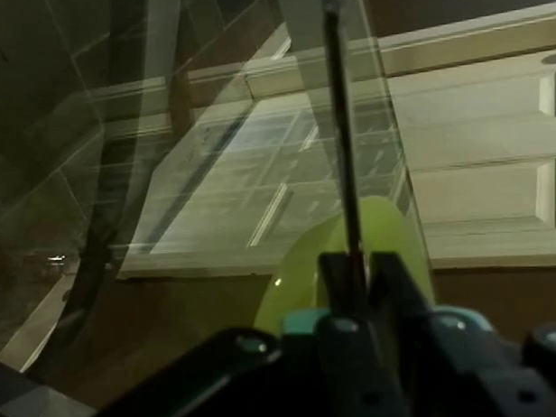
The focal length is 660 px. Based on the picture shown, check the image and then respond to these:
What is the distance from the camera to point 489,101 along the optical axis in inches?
53.91

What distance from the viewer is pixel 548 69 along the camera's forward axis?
1.412 m

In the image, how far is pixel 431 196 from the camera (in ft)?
3.755

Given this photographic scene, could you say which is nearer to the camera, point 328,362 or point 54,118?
point 328,362

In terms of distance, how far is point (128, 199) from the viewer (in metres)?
0.385

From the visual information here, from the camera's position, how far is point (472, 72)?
150.6cm

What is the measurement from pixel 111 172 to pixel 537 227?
2.594 ft

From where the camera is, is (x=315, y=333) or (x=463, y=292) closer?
(x=315, y=333)

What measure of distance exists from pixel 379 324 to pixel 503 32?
58.65 inches

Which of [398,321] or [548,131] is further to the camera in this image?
[548,131]

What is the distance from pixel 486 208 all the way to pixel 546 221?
0.098 meters

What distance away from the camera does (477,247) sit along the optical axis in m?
0.913

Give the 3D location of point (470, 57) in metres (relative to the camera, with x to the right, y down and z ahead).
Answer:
(0.440, -0.347, 1.542)

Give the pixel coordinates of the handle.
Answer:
(344,115)

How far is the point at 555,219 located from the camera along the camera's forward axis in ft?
3.303

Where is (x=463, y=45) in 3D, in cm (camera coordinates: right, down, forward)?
(42.2, -37.3, 153.7)

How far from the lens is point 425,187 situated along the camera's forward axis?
46.36 inches

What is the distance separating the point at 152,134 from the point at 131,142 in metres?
0.012
